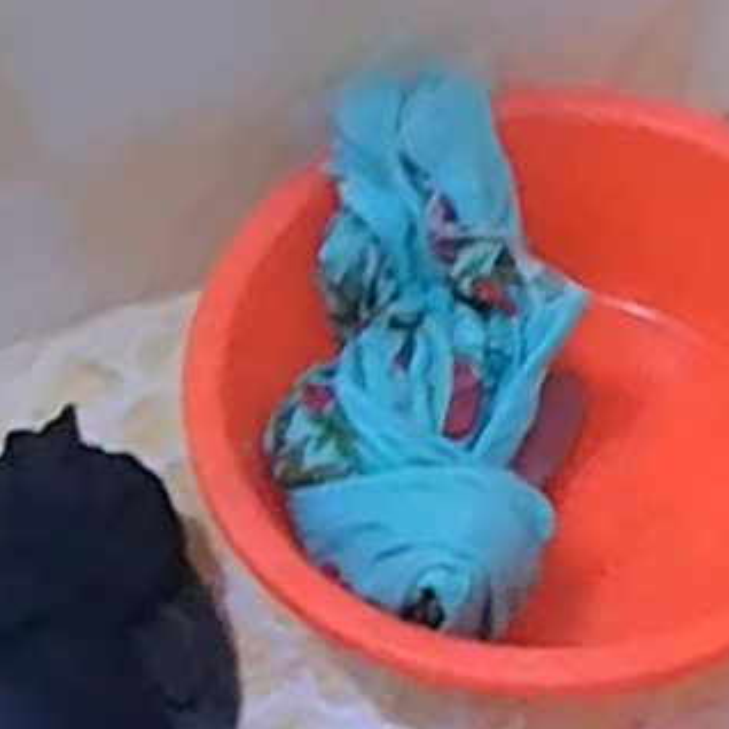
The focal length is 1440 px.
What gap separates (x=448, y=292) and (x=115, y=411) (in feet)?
0.84

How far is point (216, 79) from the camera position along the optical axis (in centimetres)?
89.5

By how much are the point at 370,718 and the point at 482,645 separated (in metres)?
0.12

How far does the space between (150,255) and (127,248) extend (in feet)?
0.05

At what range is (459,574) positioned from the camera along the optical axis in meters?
0.69

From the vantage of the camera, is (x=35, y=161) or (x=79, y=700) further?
(x=35, y=161)

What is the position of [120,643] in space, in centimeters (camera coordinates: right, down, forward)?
(-12.7, 14.6, 77.0)

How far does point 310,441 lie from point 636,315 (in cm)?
21.9

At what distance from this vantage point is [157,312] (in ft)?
3.19

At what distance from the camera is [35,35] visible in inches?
32.23

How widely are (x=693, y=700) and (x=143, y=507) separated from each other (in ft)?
1.08

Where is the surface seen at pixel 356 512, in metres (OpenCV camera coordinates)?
(-0.004, 0.078, 0.767)

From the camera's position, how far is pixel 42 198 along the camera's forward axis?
2.967ft

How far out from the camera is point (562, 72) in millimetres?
998

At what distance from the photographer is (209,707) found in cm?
78.5

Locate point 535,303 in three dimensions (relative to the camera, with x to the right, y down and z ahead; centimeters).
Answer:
(9.8, -3.5, 82.0)

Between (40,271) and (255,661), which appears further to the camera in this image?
(40,271)

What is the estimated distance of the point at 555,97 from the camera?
87.0cm

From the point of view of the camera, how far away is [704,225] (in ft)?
2.77

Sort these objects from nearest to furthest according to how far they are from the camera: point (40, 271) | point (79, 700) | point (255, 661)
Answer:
point (79, 700), point (255, 661), point (40, 271)

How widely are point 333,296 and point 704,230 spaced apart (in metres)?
0.22

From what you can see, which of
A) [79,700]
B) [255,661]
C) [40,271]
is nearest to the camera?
[79,700]
